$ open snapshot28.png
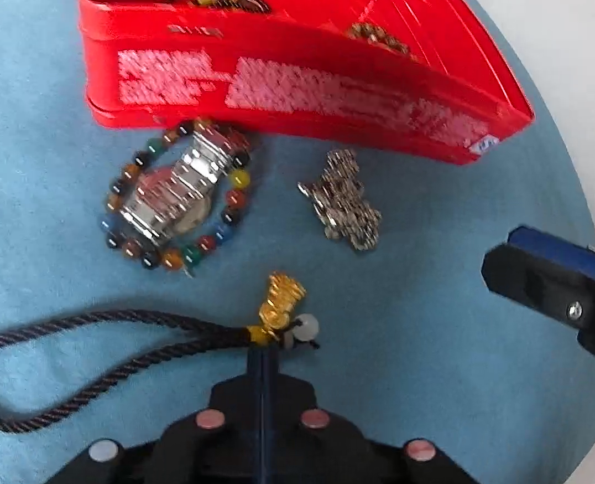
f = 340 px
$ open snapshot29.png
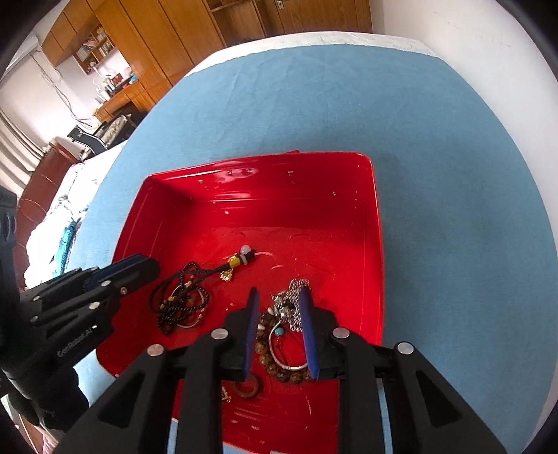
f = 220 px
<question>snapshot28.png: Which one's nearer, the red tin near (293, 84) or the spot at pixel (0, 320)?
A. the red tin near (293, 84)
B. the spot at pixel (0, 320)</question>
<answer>B</answer>
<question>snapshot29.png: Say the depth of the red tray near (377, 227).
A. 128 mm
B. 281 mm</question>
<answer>A</answer>
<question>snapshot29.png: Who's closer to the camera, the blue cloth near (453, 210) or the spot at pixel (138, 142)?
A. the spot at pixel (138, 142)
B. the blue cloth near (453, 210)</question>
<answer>B</answer>
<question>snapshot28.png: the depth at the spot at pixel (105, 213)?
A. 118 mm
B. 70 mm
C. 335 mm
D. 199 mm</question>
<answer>A</answer>
